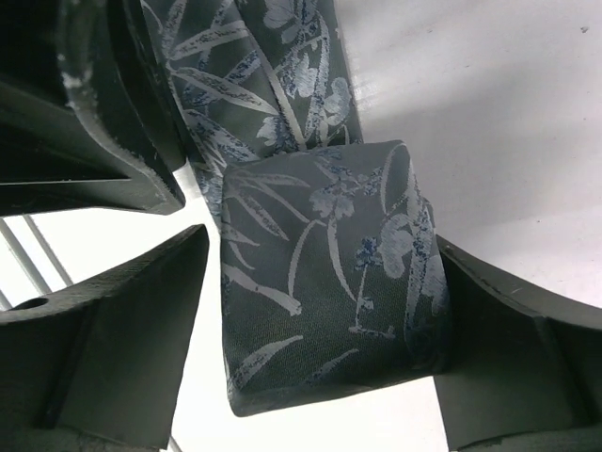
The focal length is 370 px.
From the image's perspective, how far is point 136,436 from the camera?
0.288 feet

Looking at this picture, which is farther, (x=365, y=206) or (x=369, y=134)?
(x=369, y=134)

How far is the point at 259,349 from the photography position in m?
0.097

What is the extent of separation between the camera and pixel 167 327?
4.11 inches

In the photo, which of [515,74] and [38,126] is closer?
[38,126]

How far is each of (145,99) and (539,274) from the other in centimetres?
16.6

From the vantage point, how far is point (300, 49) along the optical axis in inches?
4.93

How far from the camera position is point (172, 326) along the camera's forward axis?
10.8 centimetres

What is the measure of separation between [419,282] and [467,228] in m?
0.063

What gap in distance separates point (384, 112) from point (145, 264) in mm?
102

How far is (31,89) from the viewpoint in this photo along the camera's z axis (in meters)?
0.063

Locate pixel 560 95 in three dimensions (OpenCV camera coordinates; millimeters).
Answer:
(95, -44, 132)

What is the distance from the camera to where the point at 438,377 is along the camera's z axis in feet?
0.361

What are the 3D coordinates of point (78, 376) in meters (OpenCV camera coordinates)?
(-0.041, 0.029, 0.065)

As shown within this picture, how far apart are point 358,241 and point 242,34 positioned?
8.1cm

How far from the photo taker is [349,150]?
0.365ft

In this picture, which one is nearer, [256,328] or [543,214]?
[256,328]
